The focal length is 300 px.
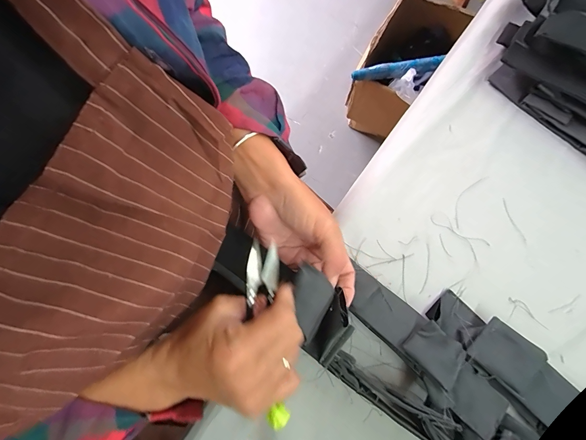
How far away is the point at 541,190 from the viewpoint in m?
0.352

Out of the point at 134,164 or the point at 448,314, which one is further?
the point at 448,314

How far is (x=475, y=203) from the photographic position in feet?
1.144

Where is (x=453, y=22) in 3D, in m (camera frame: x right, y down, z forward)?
(0.554, -0.680, 1.050)

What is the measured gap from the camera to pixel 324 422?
0.298 metres

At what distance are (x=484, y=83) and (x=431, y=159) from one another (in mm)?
128

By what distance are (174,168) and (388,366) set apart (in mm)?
276

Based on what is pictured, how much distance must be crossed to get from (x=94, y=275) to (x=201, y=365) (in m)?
0.090

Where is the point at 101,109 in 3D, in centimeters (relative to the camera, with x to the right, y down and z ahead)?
(-9.0, -5.2, 14.2)

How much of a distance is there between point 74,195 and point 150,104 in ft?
0.191

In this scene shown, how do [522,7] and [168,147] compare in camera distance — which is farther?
[522,7]

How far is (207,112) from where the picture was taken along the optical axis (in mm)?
178

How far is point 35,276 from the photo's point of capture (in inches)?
5.47

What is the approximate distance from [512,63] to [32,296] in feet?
1.625

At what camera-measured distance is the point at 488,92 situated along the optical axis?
389mm

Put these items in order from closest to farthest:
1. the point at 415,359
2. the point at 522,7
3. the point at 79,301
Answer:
1. the point at 79,301
2. the point at 415,359
3. the point at 522,7

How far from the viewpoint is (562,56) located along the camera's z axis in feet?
1.135

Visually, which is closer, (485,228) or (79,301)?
(79,301)

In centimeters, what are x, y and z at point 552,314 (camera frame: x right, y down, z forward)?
(26.9, 9.8, 31.5)

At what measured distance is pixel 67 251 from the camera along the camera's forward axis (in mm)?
152

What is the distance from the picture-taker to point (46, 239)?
14.8 centimetres

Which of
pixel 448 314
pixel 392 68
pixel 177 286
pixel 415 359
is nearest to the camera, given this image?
pixel 177 286

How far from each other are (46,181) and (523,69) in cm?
47.5
